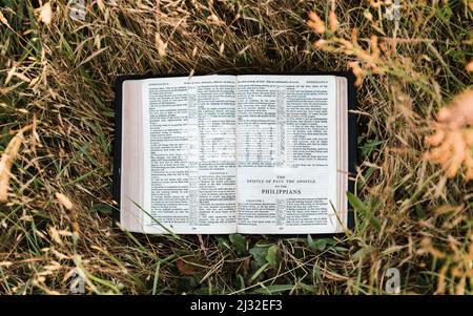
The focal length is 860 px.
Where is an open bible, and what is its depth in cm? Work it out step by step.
Pixel: (233, 153)
Edges: (116, 155), (353, 151)
Apparent span = sqrt((353 - 116)^2 + (155 - 151)^2) = 237 px
True span ≈ 31.6 cm
Depth = focal length * true span / apparent span = 860 * 31.6 / 237 = 114.7 cm
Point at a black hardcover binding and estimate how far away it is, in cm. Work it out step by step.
Pixel: (350, 126)
Edges: (115, 130), (354, 124)
Apparent span = sqrt((354 - 115)^2 + (130 - 124)^2) = 239 px
True span ≈ 31.9 cm
Depth = focal length * true span / apparent span = 860 * 31.9 / 239 = 114.8 cm
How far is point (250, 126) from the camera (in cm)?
113.6
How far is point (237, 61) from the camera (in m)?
1.172
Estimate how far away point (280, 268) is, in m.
1.129
